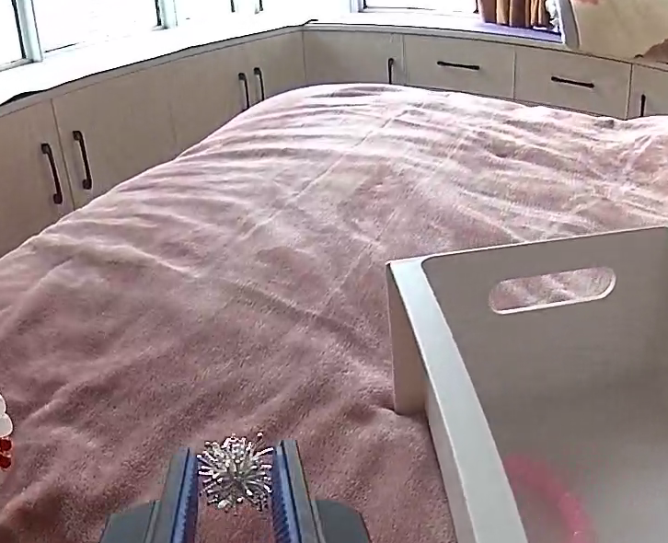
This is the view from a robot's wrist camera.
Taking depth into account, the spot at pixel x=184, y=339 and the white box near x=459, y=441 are 24 cm apart.
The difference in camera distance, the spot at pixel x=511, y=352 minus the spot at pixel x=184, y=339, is -5 cm.
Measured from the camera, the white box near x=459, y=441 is 17 cm away.
